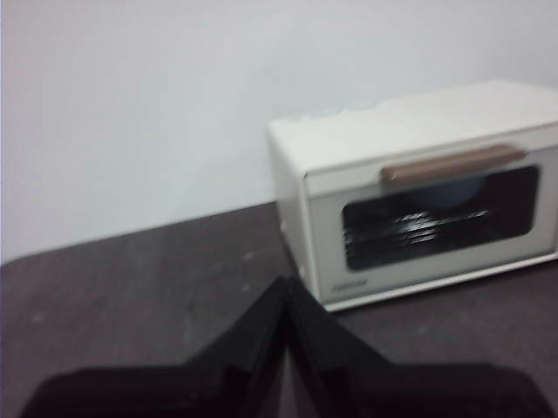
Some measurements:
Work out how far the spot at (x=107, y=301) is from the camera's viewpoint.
Estimated at 22.2 inches.

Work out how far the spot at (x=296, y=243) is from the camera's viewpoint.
Estimated at 18.6 inches.

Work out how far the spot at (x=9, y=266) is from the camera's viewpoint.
Estimated at 27.1 inches.

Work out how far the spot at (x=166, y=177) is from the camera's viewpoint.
Estimated at 28.3 inches.

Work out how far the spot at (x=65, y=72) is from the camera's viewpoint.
Estimated at 24.5 inches.

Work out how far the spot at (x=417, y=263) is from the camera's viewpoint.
Estimated at 17.6 inches.

